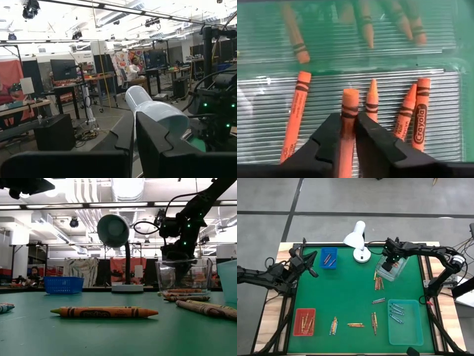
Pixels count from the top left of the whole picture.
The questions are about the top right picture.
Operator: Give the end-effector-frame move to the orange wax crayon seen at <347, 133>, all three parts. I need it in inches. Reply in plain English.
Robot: Shift 0.1 inches left, 0.0 inches down and 0.4 inches back.
